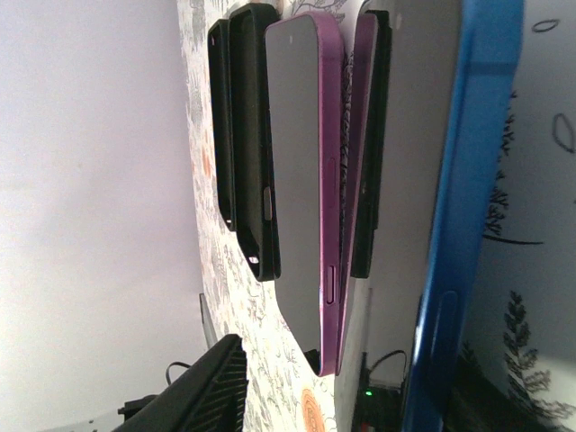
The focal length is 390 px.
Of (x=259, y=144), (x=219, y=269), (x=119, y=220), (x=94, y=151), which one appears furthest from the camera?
(x=119, y=220)

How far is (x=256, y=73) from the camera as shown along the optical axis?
200mm

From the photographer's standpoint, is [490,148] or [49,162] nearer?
[490,148]

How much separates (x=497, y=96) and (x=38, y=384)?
104.7cm

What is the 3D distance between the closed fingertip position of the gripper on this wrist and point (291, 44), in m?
0.110

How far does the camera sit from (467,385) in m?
0.063

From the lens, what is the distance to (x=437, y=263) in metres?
0.059

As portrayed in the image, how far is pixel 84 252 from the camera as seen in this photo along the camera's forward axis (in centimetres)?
79.6

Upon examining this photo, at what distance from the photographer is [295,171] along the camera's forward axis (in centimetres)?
15.9

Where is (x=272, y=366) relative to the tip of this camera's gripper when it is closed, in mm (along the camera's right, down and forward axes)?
(-23, 79, 198)

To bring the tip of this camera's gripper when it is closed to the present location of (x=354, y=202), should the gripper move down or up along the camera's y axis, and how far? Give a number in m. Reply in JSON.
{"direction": "up", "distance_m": 0.039}

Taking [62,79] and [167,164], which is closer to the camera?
[62,79]

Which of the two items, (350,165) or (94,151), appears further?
(94,151)

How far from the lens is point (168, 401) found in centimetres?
6.4

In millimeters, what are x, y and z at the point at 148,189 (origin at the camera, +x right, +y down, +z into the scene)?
(-271, -52, 792)

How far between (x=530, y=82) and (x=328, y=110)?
2.70 inches

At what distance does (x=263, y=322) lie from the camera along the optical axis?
303 mm

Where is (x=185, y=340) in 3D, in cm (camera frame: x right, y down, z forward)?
(-24.0, 29.6, 94.2)

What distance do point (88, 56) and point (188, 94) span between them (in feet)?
0.639

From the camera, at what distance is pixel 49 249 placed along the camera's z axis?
2.543 ft

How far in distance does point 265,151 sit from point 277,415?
8.03 inches

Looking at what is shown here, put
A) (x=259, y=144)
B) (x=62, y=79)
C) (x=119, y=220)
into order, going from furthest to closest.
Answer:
(x=119, y=220), (x=62, y=79), (x=259, y=144)

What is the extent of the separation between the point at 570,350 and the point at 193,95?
57.9cm

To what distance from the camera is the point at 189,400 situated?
65 mm

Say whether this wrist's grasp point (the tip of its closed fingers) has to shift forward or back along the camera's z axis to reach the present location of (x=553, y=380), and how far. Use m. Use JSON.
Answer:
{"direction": "back", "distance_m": 0.028}

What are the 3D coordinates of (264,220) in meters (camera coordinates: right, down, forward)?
(-0.012, 0.002, 0.215)

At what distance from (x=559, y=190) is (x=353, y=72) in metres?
0.068
